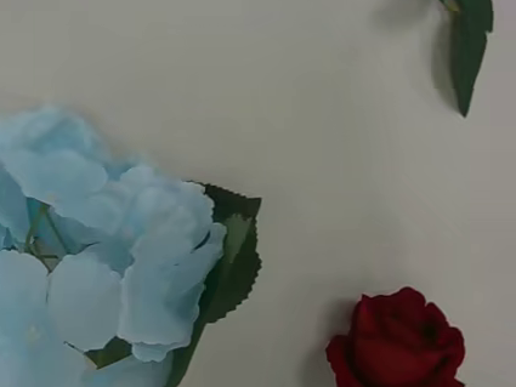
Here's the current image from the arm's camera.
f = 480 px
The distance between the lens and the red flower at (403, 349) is 29 centimetres.
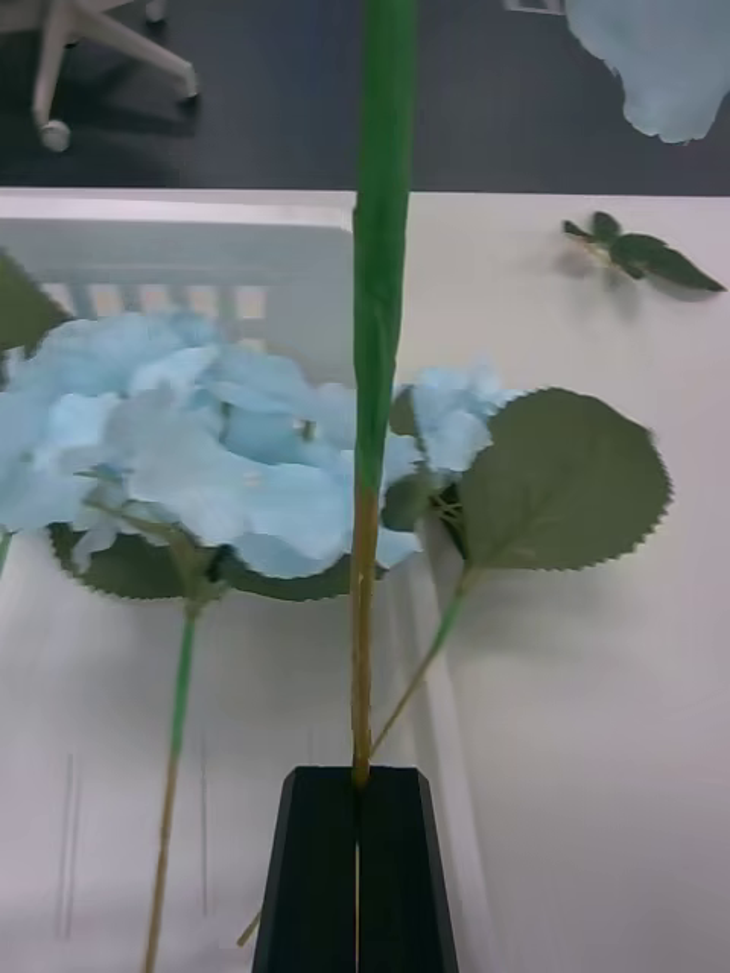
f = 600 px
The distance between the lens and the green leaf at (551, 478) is 26 centimetres.
